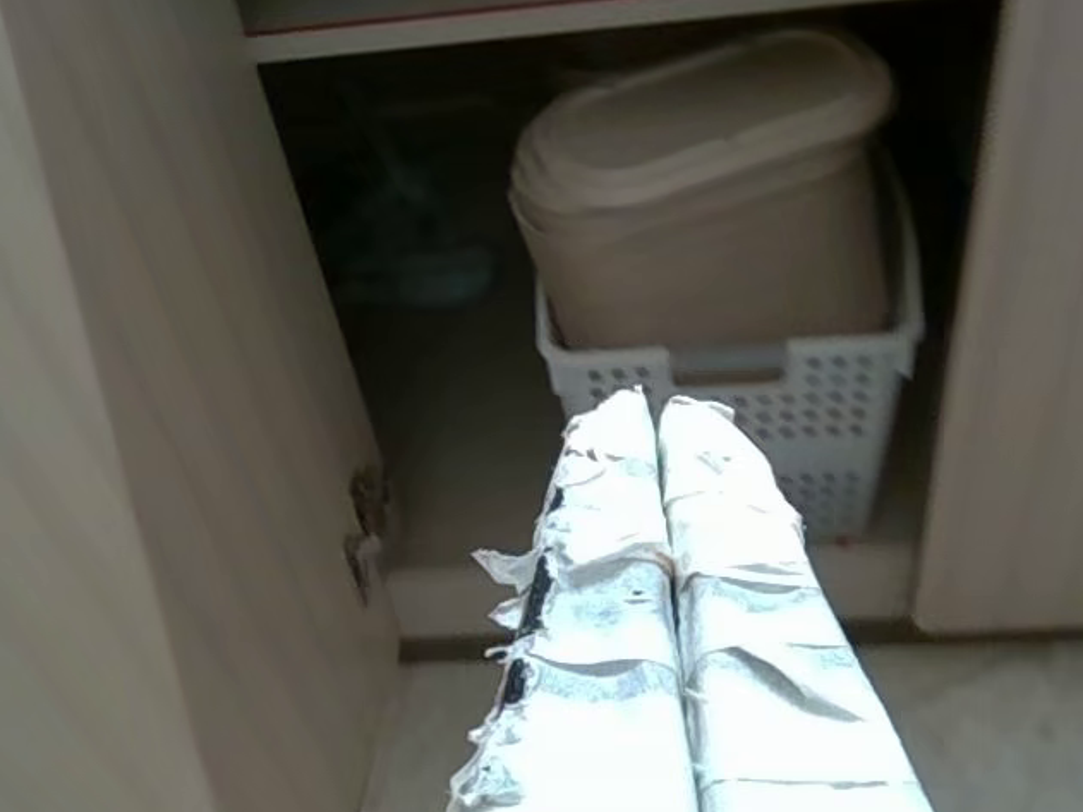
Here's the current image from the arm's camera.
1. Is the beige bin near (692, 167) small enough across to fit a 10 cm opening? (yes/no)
No
